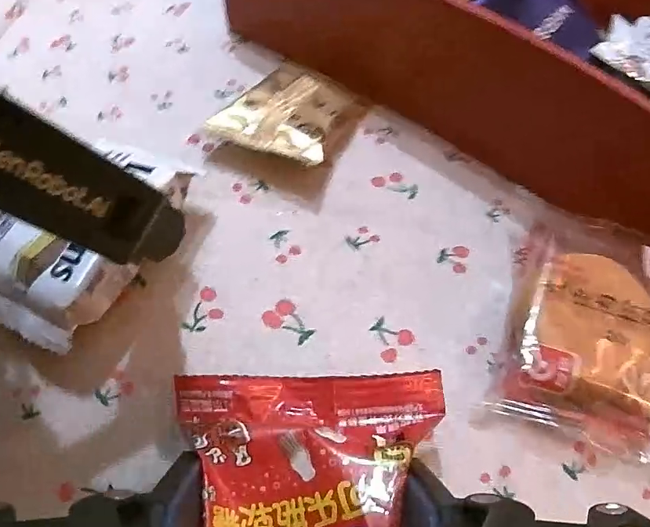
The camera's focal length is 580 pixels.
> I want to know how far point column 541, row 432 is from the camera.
It's about 181mm away.
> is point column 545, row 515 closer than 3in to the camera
No
